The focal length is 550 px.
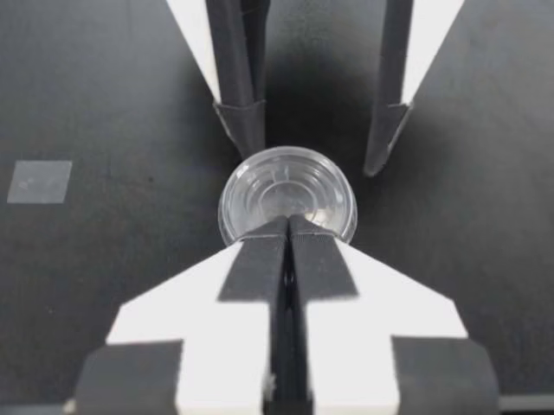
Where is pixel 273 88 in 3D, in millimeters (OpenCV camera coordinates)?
(-9, -50, 236)

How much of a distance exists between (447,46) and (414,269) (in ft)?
0.345

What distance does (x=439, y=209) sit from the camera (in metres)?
0.214

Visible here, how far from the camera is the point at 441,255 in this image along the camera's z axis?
8.13 inches

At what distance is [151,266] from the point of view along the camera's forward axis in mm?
206

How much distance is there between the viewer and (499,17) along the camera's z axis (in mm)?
251

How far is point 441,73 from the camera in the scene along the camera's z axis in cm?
23.9

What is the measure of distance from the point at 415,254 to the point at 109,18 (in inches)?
6.79

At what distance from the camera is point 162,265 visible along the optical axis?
20.6 cm

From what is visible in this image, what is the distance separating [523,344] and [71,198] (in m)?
0.177

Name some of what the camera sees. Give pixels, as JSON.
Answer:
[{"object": "clear cup", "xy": [286, 191]}]

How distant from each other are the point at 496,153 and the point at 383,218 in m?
0.055

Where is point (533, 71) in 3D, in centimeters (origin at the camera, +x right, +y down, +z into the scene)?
(10.4, -5.8, 23.9)

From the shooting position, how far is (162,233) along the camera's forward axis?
0.211 metres

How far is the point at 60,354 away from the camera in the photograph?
0.194 meters
